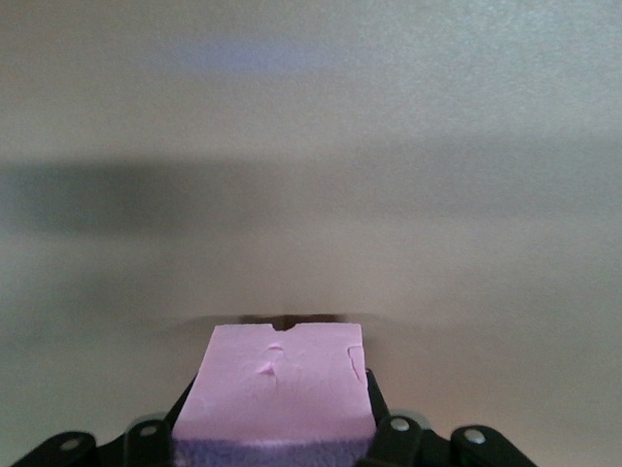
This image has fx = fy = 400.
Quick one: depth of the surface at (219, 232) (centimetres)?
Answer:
17.0 centimetres.
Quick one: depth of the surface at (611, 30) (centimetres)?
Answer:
14.3 centimetres.
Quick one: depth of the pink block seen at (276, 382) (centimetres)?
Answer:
12.9 centimetres.
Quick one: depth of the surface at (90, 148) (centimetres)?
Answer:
16.1 centimetres.
